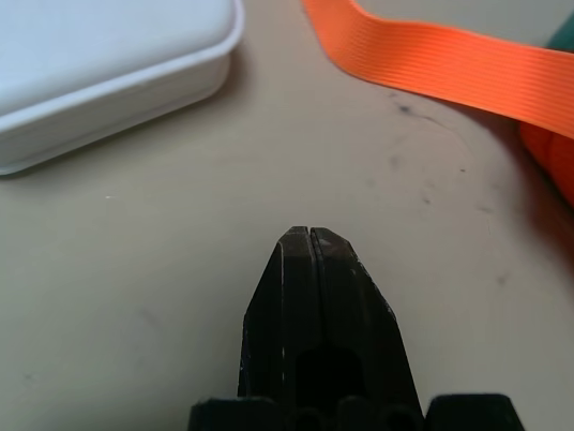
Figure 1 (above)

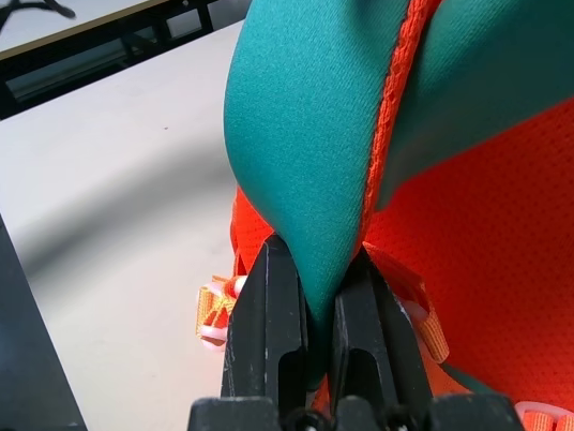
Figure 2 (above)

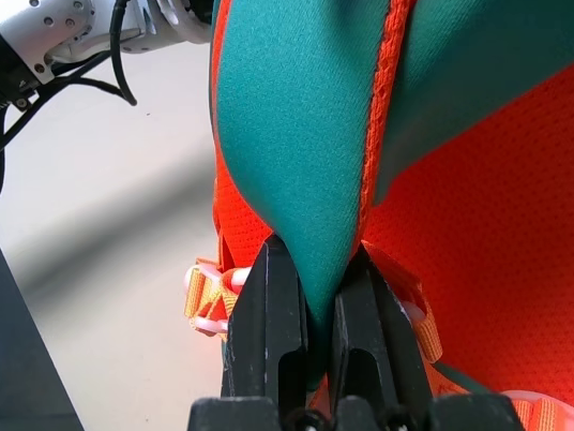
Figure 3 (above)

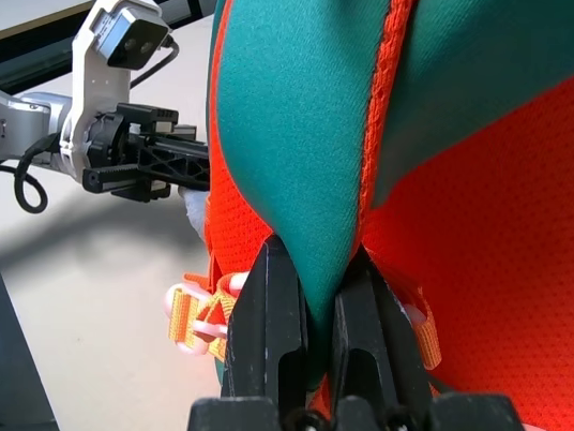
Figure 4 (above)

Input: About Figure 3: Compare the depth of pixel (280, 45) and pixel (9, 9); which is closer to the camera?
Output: pixel (280, 45)
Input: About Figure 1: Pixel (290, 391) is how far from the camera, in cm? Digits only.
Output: 7.0
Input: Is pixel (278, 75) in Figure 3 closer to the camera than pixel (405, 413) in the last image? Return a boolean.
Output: False
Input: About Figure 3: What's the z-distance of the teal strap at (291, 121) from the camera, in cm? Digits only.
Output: 8.9
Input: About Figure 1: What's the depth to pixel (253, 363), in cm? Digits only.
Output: 7.8
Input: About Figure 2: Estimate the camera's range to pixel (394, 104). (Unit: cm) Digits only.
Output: 8.0
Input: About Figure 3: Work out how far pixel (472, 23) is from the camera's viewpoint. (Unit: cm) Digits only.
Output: 7.6
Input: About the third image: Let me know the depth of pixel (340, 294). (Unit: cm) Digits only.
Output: 9.2
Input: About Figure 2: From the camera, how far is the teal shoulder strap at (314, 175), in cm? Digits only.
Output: 9.1
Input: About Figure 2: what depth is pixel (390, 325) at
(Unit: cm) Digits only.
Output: 8.7
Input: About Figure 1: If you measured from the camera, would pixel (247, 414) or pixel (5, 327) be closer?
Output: pixel (247, 414)
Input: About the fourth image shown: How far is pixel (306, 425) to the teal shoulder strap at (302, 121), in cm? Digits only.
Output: 5.7
